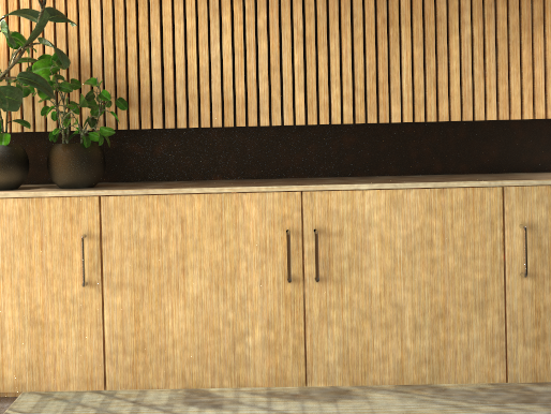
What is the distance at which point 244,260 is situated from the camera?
230 inches

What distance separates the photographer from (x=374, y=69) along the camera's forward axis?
20.9ft

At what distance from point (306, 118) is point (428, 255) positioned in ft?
4.46

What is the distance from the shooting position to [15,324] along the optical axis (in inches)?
230

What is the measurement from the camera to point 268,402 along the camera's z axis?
2471mm

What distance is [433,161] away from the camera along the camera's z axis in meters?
6.62

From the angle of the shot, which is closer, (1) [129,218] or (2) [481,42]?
(1) [129,218]

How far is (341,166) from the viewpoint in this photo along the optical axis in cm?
661

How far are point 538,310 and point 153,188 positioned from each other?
246 cm

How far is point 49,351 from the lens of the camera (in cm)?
586

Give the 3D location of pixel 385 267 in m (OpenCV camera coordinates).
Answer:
(0.67, 0.37, 5.86)

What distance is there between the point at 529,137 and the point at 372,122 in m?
1.12

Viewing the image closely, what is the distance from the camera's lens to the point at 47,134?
6549mm

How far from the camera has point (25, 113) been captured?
633cm

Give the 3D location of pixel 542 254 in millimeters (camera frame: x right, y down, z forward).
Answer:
(1618, 285, 5869)

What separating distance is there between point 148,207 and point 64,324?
89cm

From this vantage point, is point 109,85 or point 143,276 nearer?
point 143,276

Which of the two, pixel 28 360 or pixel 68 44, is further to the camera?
pixel 68 44

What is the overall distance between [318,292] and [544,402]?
3.45 m

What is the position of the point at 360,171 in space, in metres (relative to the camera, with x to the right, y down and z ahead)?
(0.59, -0.25, 6.61)

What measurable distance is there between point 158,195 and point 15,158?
38.1 inches
